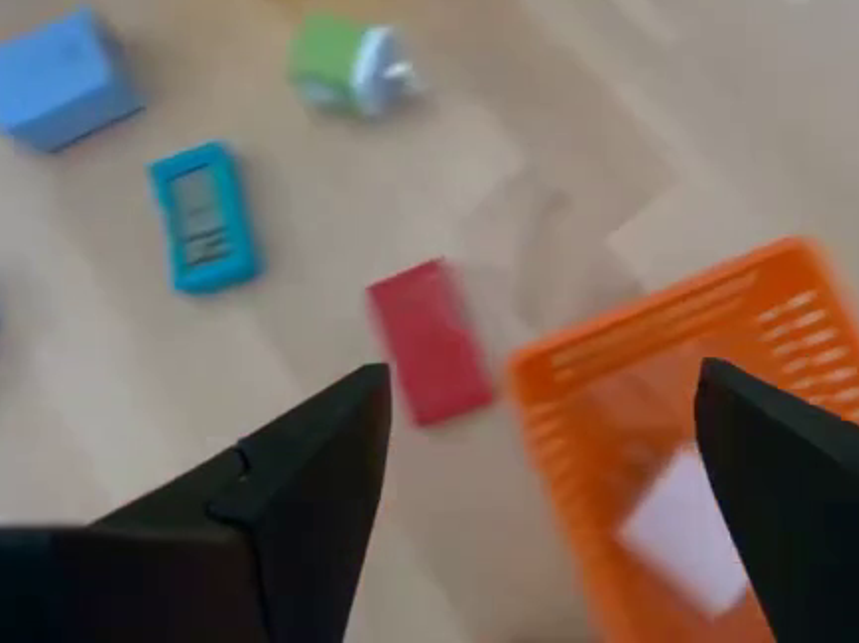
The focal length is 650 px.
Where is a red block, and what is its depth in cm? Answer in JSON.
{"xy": [433, 338], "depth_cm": 25.8}
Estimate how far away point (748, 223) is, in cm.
27.0
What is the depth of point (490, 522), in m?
0.254
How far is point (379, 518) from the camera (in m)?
0.259
